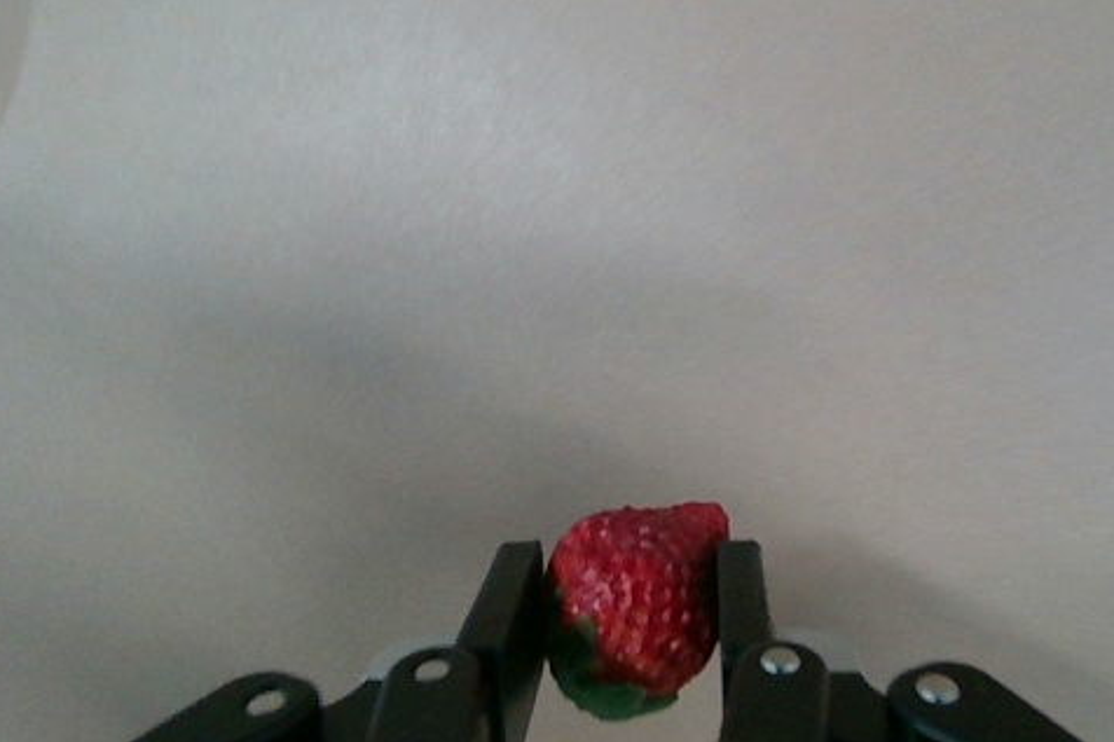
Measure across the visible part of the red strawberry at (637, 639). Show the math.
True span: about 3.2 cm
Opposite edges: (637, 509), (637, 715)
Span in the image = 715 - 509 = 206 px
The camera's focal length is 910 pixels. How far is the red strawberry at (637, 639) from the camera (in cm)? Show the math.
Distance = focal length * true span / span in the image = 910 * 3.2 / 206 = 14.1 cm
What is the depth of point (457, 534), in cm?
23.4
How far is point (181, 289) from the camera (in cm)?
25.9
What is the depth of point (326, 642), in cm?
24.0
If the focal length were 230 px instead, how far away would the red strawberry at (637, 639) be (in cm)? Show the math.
Distance = focal length * true span / span in the image = 230 * 3.2 / 206 = 3.6 cm
